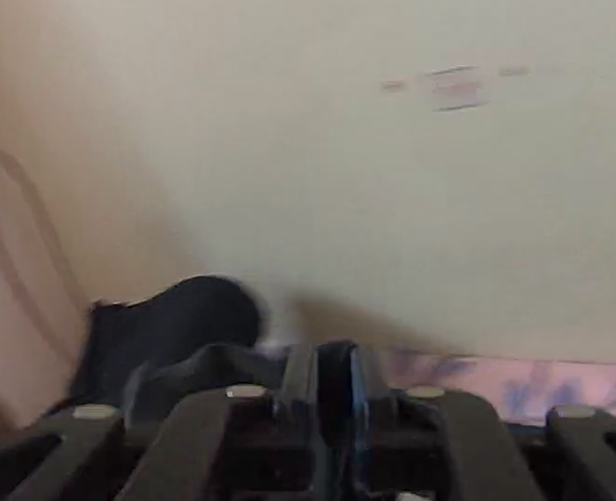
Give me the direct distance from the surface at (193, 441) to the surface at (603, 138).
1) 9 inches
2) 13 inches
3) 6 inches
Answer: 2
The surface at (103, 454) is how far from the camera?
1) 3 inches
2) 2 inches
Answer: 1
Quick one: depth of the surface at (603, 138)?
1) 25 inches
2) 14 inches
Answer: 2
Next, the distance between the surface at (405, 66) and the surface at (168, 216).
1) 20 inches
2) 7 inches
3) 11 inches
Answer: 3
